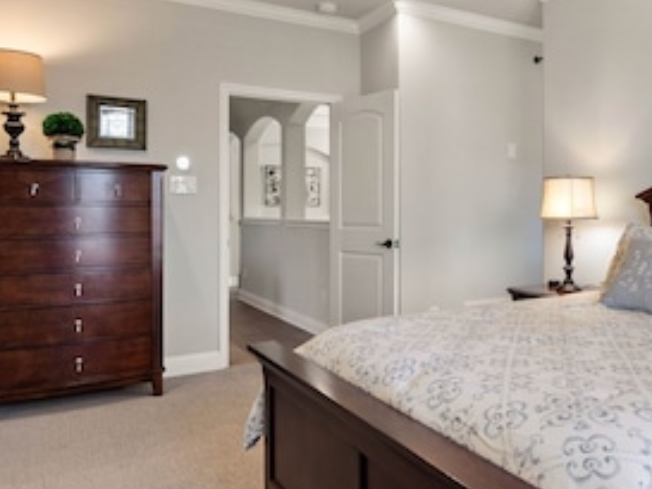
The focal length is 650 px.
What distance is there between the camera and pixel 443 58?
4922mm

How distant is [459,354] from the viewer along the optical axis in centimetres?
191

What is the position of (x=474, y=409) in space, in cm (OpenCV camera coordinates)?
(35, 38, 150)

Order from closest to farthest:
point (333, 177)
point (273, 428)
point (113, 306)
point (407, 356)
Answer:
point (407, 356) → point (273, 428) → point (113, 306) → point (333, 177)

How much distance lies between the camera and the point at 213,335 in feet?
16.7

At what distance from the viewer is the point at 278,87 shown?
17.1 ft

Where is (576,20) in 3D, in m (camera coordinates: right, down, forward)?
(1.64, -1.48, 3.91)

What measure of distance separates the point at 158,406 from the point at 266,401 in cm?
187

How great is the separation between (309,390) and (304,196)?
5133mm

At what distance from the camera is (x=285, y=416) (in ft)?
7.89

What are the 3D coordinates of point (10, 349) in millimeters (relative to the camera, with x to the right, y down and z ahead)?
(-1674, 570, 4206)

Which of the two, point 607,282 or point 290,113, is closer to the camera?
point 607,282

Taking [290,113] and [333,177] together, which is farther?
[290,113]

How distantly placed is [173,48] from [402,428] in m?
4.01

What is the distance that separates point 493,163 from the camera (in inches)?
201

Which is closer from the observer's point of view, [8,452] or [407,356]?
[407,356]

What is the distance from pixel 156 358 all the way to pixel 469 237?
7.73 feet

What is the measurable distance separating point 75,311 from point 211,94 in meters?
1.77

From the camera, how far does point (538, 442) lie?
127 centimetres

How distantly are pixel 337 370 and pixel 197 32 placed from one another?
3562mm

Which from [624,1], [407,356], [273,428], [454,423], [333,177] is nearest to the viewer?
[454,423]

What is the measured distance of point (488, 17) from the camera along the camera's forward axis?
494 cm

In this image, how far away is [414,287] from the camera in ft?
16.0
